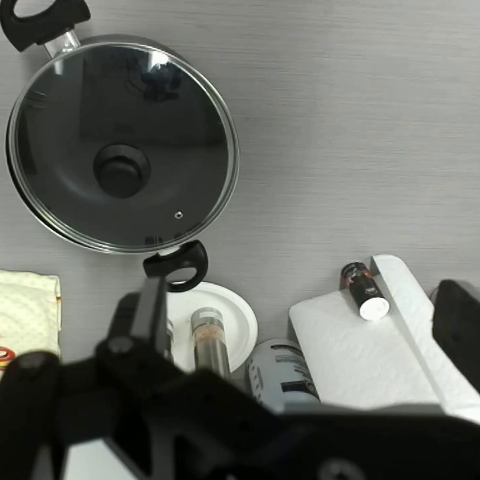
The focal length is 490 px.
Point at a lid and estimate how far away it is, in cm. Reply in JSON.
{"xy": [66, 193], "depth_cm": 55.9}
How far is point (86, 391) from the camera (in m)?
0.109
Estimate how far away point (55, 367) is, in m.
0.107
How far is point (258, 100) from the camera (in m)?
0.615
